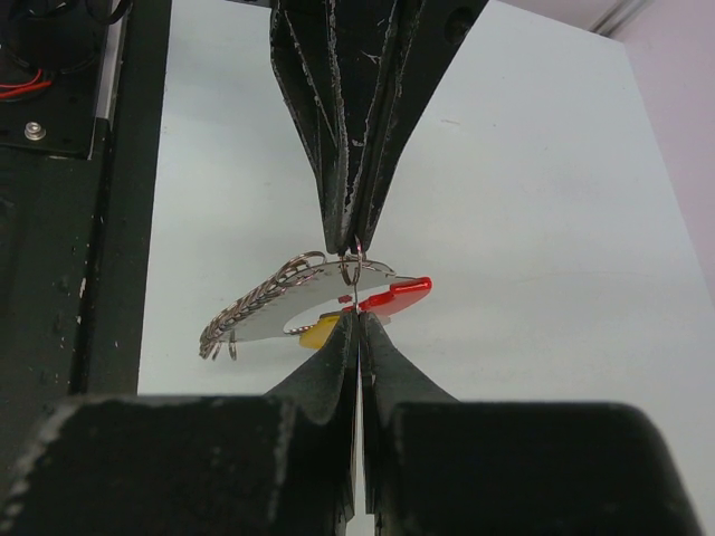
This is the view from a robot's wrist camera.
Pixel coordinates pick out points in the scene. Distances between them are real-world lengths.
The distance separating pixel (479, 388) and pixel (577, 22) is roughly 66.0 cm.
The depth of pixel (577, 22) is 72.6 cm.
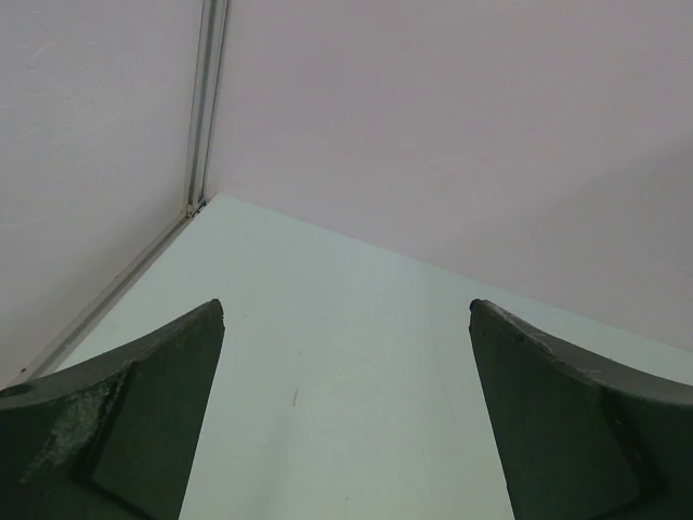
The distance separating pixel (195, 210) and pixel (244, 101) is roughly 22.5 cm.
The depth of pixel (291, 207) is 79.2 cm.
